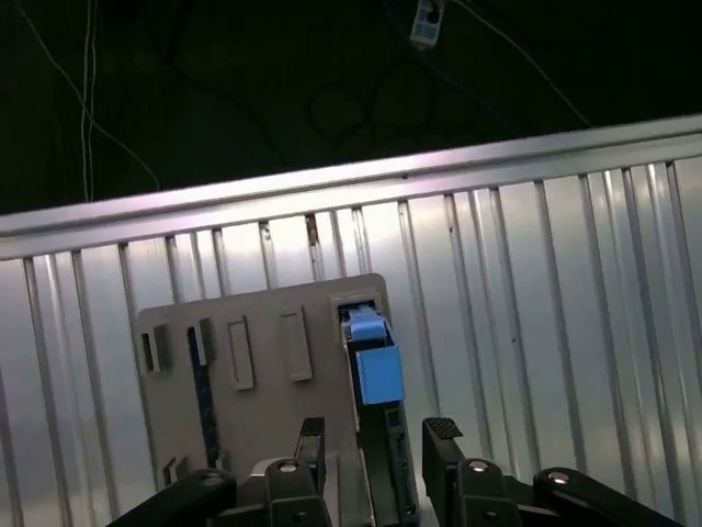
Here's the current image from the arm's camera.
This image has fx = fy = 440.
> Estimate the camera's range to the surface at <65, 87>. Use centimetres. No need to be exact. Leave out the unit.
119
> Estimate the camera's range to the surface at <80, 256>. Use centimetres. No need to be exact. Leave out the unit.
37
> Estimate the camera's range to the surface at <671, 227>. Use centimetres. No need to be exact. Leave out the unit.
38
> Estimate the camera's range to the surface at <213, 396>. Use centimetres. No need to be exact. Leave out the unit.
36
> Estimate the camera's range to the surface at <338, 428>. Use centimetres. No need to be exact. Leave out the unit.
36
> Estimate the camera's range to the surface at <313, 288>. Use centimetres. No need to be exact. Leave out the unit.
36
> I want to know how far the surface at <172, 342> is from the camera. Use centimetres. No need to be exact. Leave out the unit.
36
